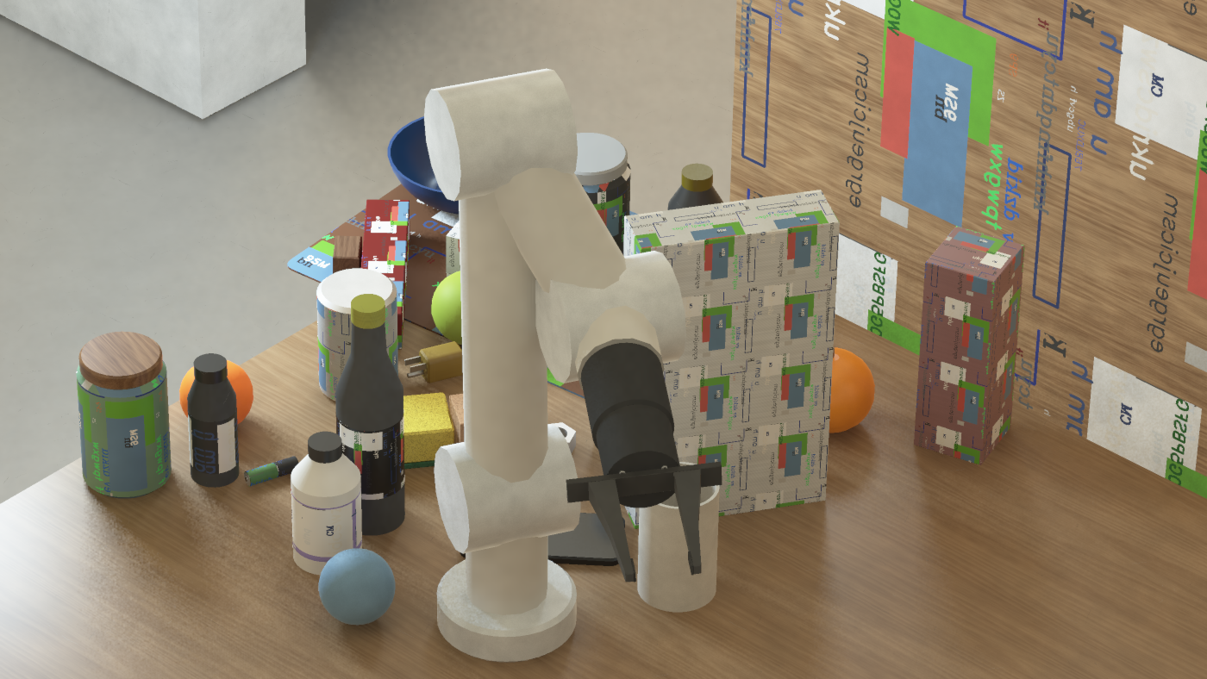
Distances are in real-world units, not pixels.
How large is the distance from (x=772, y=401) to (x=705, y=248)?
0.185 m

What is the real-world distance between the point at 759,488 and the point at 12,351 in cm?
159.0

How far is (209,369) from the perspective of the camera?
4159 millimetres

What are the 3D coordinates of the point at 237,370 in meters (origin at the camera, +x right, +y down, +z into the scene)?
(-0.336, 0.029, 4.270)

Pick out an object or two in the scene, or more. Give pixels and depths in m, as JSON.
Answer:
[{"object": "mug", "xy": [670, 554], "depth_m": 4.041}, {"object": "bottle", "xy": [212, 423], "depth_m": 4.178}]

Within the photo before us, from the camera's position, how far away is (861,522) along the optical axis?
4.188 metres

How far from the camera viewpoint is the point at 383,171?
586.7 cm

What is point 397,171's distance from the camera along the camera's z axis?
456.6cm

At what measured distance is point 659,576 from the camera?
4.058 meters

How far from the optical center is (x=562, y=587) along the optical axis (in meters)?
4.045

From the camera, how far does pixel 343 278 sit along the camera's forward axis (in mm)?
4304

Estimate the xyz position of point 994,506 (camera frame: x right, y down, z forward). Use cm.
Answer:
(35.4, 15.1, 421.1)

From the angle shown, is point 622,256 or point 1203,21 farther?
point 1203,21

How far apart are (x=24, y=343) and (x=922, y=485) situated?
163.9 centimetres

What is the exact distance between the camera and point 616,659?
401.9 centimetres

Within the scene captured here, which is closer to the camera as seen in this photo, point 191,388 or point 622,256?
point 622,256

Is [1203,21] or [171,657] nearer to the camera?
[171,657]

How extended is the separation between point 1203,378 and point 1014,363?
36.1cm
